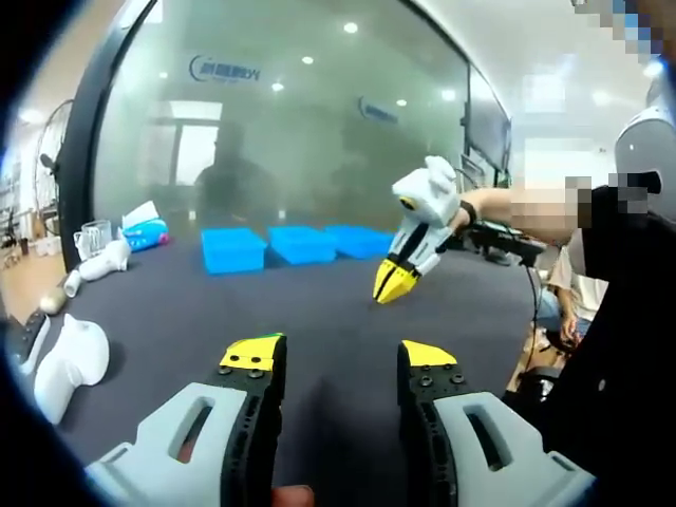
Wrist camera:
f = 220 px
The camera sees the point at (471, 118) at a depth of 0.672 m.
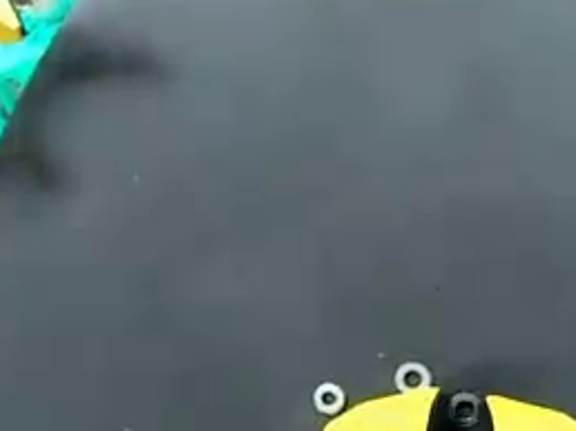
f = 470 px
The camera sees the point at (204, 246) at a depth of 0.168 m.
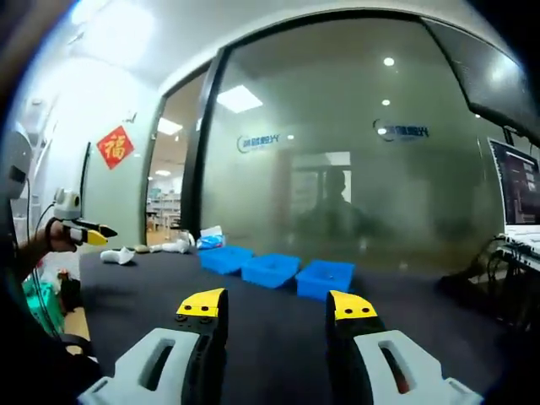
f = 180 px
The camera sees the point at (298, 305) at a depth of 0.337 m.
